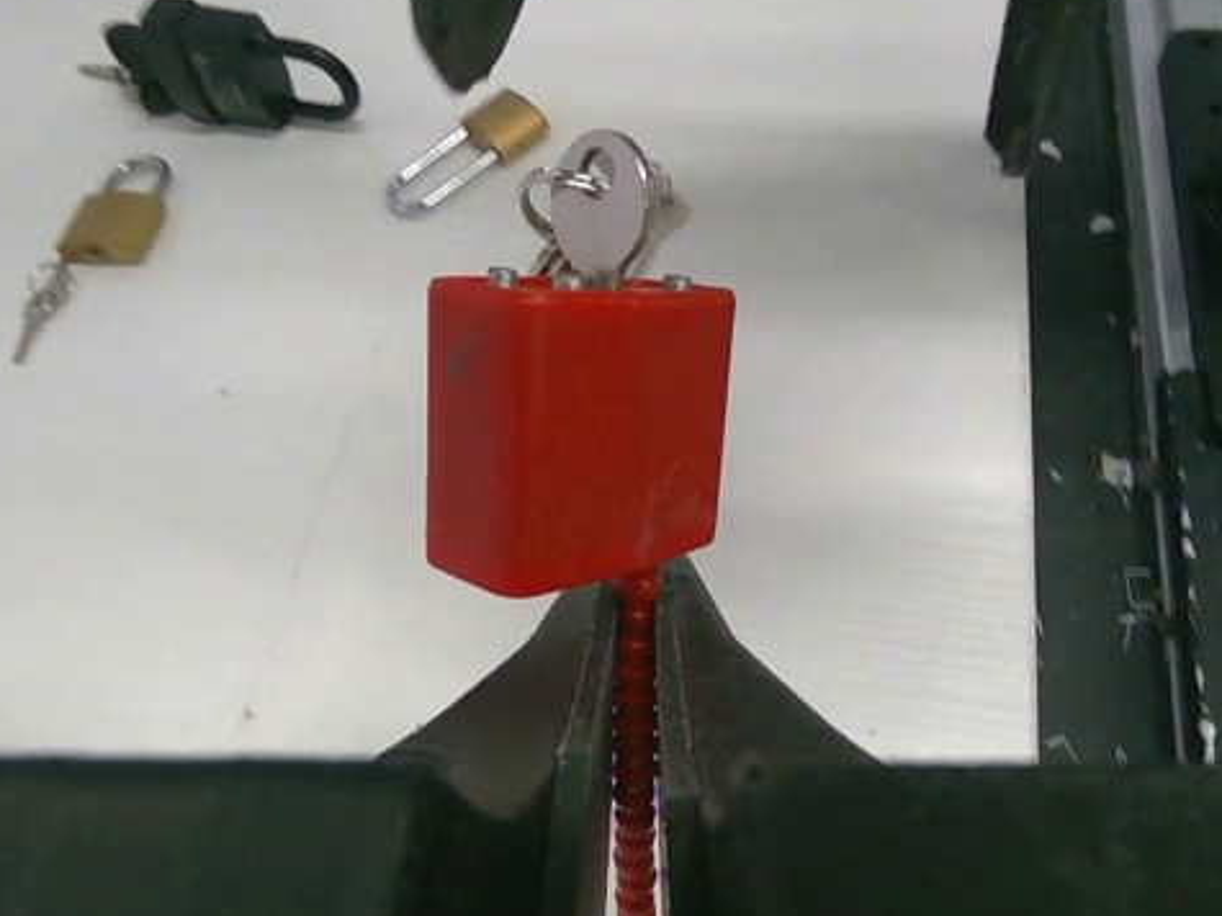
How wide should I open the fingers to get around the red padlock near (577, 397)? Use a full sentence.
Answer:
For the red padlock near (577, 397), the width is 1.2 inches.
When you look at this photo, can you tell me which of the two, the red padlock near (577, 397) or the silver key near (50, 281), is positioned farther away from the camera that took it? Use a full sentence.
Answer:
Given the red padlock near (577, 397) and the silver key near (50, 281), the farther one from the lens is the silver key.
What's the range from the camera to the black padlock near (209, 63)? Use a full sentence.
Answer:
From the lens, the black padlock near (209, 63) is about 16.5 inches away.
